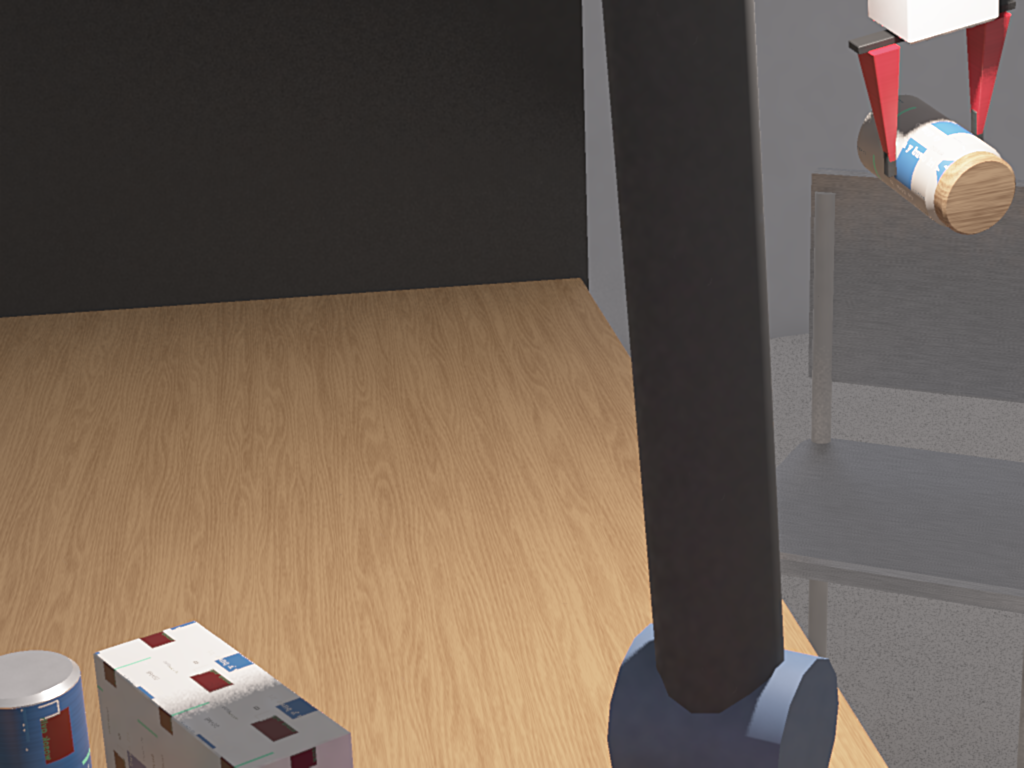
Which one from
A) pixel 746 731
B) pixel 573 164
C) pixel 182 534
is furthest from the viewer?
pixel 573 164

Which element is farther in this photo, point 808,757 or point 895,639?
point 895,639

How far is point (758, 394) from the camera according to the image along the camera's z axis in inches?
38.82

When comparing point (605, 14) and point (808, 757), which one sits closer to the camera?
point (605, 14)

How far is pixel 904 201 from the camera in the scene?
8.055ft

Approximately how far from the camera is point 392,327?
226.3 centimetres

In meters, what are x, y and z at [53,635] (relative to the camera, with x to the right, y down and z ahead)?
(-0.368, 0.202, 1.477)

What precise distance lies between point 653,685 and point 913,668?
194.8 cm

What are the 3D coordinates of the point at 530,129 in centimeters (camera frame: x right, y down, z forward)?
(2.4, -32.9, 237.9)

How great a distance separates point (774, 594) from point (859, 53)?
0.412 m

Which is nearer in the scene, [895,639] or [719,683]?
[719,683]

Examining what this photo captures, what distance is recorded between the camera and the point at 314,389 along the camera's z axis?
2.045 m

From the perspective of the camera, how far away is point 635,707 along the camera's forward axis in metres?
1.082

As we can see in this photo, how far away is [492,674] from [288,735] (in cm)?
50.5

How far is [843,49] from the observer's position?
445.2cm

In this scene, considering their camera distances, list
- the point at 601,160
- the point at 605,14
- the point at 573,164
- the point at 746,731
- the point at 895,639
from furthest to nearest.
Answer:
the point at 601,160 → the point at 895,639 → the point at 573,164 → the point at 746,731 → the point at 605,14

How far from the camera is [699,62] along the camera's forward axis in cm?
89.8

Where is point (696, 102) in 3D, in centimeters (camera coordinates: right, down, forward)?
(9.1, -13.9, 90.6)

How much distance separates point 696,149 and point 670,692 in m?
0.336

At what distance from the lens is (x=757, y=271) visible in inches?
37.84

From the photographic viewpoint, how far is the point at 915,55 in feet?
14.830

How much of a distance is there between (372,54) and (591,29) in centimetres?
198.1

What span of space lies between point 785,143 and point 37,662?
351.2 cm
